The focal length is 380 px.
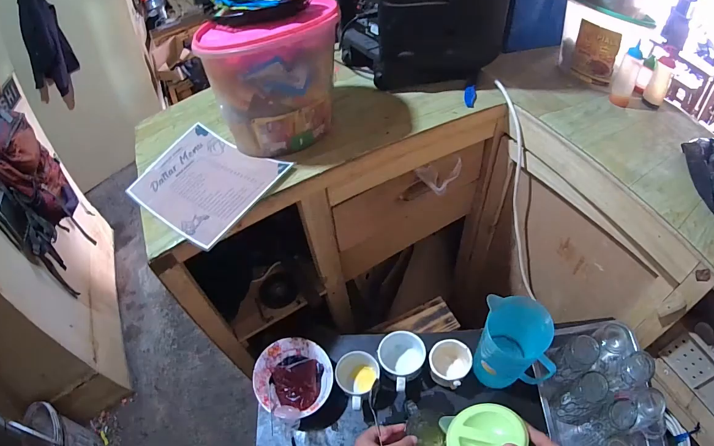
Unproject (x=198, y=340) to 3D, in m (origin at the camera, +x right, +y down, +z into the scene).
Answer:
(-0.803, 0.548, 1.687)

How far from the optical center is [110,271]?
1916mm

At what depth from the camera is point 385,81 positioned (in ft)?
2.626

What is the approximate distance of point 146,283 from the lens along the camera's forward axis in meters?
1.962

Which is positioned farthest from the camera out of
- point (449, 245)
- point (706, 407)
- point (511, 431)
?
point (449, 245)

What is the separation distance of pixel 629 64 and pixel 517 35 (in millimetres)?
371

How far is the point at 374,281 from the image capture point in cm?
108.1

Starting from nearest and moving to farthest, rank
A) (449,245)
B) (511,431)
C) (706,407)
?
(511,431), (706,407), (449,245)

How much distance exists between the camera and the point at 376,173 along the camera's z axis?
2.352 ft

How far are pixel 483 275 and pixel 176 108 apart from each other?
1.082 meters

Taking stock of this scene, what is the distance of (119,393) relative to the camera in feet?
5.055

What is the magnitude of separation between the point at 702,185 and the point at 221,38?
970 mm

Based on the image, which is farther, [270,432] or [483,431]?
[270,432]

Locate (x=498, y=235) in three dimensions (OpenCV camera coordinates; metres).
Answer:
(0.410, 0.034, 1.043)

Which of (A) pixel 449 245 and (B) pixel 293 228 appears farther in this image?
(A) pixel 449 245

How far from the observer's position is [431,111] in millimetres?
751

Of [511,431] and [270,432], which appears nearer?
[511,431]

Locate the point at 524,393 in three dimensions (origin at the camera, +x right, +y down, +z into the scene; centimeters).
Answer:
(31.5, 33.1, 62.6)

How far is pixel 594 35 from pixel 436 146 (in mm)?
533

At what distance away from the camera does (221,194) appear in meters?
0.628

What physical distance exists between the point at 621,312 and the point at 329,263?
2.273 feet

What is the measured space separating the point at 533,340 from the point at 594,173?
35.4 cm

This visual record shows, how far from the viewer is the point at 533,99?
0.786 meters
